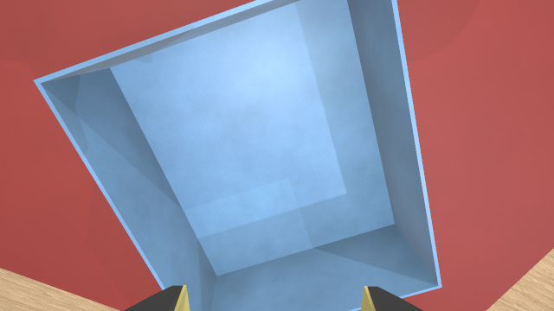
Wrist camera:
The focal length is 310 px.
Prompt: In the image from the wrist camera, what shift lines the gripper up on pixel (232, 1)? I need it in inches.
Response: left by 1, up by 4

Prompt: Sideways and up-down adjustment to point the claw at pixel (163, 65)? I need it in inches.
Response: left by 3, up by 3

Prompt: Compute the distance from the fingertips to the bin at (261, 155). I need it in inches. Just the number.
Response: 6

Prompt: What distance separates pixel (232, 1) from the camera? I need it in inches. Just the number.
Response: 8

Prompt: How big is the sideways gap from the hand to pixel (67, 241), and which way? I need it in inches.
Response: left by 7

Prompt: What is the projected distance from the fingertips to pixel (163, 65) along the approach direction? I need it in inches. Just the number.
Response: 5

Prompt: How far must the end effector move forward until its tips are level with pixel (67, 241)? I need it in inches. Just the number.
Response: 5

